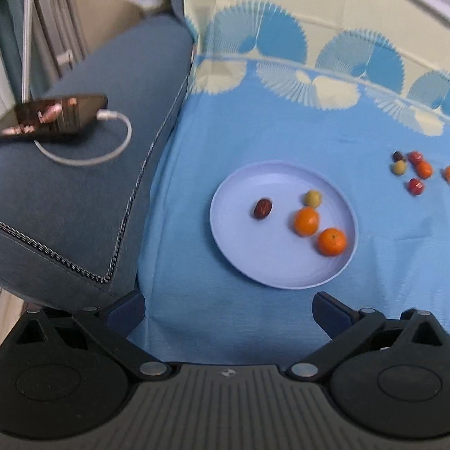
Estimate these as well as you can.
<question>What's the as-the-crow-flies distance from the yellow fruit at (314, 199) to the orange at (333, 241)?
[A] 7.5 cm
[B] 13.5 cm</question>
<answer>[A] 7.5 cm</answer>
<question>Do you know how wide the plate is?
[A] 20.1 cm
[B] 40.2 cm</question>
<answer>[A] 20.1 cm</answer>
